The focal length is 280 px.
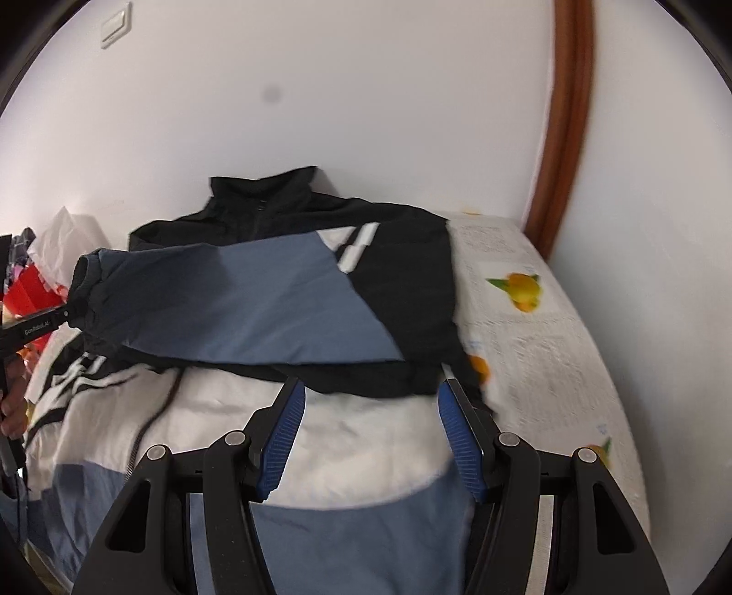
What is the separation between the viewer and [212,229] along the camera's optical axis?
1.400ft

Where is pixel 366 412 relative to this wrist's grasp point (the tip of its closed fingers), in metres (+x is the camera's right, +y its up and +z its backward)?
(-0.005, -0.053, -0.099)

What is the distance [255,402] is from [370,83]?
1.492 ft

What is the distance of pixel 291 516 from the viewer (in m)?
0.154

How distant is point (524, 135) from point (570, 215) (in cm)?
16.5

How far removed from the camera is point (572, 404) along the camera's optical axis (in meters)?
0.219

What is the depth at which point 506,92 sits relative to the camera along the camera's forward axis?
327 millimetres

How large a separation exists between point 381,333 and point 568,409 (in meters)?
0.205

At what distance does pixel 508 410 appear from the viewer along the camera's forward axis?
0.223 m

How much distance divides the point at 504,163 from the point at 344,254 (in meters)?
0.343

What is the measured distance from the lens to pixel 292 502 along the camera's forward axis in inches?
6.39

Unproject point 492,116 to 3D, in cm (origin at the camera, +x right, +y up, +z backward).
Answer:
(20.2, 31.8, -36.2)

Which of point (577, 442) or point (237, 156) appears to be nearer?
point (577, 442)

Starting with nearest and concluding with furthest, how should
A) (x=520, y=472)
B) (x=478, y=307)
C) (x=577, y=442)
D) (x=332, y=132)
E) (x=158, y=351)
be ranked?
(x=520, y=472), (x=577, y=442), (x=158, y=351), (x=478, y=307), (x=332, y=132)

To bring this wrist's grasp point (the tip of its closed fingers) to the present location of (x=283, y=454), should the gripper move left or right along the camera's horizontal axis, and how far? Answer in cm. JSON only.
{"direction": "left", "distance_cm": 2.9}

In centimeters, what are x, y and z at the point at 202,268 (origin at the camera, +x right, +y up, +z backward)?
(-21.9, 4.9, -31.8)

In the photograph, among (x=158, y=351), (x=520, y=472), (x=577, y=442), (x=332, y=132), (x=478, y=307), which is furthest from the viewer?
(x=332, y=132)

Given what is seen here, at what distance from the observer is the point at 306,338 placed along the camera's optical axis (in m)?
0.248

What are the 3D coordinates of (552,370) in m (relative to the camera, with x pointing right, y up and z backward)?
(0.192, -0.067, -0.249)

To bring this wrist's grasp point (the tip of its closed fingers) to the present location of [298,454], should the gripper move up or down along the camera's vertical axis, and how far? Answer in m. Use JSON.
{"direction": "down", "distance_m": 0.079}

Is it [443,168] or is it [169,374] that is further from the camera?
[443,168]

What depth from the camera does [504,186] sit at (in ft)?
1.487

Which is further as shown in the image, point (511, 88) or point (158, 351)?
point (511, 88)

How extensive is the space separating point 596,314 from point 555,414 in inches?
9.95

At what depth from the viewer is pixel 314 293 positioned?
0.960 feet

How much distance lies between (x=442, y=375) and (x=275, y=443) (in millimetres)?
179

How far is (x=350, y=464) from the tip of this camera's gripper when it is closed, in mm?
104
